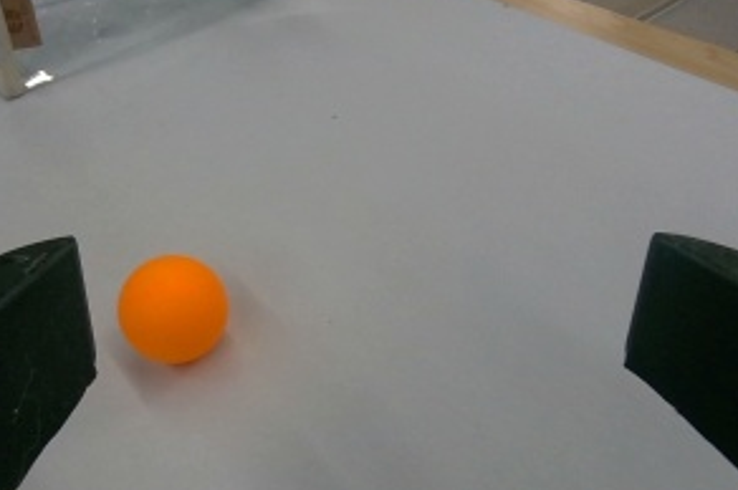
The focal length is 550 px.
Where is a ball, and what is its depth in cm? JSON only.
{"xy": [170, 306], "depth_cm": 19.3}
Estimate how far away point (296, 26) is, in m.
0.400
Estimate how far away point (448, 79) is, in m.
0.350
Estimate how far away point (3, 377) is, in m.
0.067
